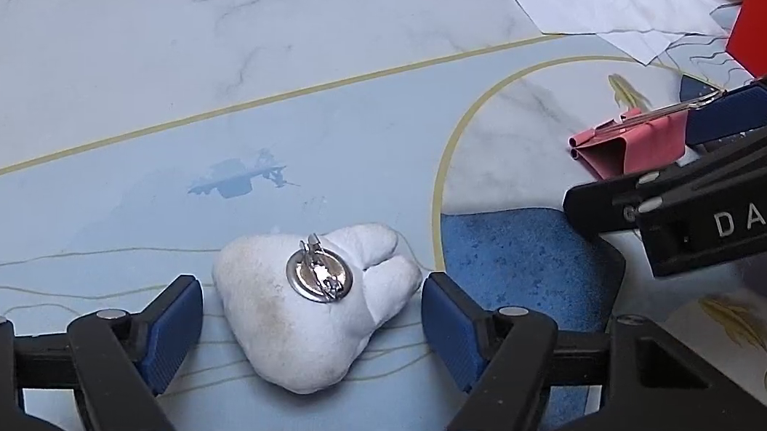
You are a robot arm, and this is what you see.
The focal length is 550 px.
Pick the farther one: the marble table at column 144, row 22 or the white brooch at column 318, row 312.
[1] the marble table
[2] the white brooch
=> [1]
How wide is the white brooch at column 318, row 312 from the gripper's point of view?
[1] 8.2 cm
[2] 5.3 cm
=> [2]
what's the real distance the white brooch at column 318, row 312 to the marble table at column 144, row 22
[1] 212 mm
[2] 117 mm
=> [1]
